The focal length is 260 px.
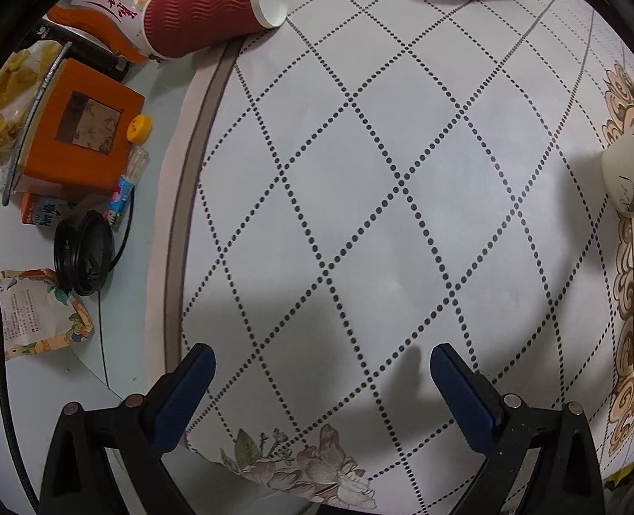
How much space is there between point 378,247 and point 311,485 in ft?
0.569

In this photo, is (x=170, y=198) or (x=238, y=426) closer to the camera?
(x=238, y=426)

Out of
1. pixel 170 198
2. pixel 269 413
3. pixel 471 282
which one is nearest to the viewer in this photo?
pixel 471 282

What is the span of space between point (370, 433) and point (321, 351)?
0.200ft

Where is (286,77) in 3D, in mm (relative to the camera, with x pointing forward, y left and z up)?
(153, 22, 128)

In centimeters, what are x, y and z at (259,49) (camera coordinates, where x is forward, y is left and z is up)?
(16.2, 4.8, 17.2)

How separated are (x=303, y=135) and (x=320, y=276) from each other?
0.281 feet

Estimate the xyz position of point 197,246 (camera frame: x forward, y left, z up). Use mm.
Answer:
(166, 81, 8)

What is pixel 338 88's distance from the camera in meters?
0.143

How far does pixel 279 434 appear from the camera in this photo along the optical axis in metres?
0.145

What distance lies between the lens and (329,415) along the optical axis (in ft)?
0.448

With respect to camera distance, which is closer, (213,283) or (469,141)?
(469,141)

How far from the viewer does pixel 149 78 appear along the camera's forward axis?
21.2cm

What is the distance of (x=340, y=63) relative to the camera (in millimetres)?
143

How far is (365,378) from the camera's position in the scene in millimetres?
132

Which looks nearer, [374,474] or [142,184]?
[374,474]

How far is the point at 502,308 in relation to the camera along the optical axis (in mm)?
113

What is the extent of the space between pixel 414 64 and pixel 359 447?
0.248m

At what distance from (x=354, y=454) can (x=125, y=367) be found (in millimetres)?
232

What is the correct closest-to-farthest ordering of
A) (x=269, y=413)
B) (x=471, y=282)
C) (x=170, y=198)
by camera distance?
1. (x=471, y=282)
2. (x=269, y=413)
3. (x=170, y=198)

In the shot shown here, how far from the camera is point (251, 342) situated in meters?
0.152

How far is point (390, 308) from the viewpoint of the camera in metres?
0.130

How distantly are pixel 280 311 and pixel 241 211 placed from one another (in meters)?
0.066
